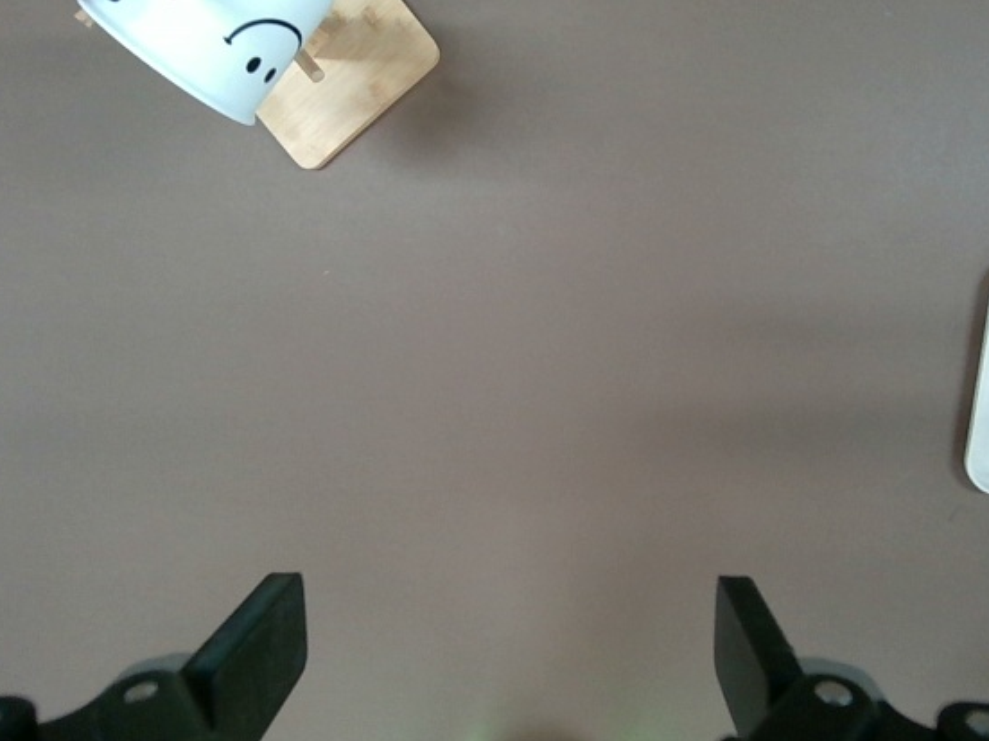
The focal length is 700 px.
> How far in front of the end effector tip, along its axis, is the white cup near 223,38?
Close to 6.7 inches.
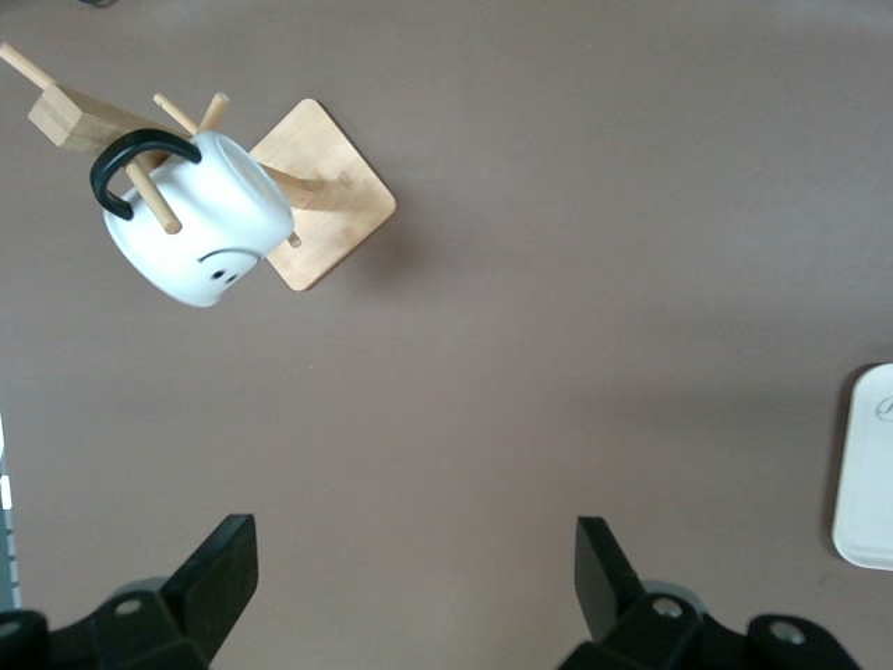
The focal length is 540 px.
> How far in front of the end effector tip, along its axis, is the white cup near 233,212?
Close to 7.0 inches.
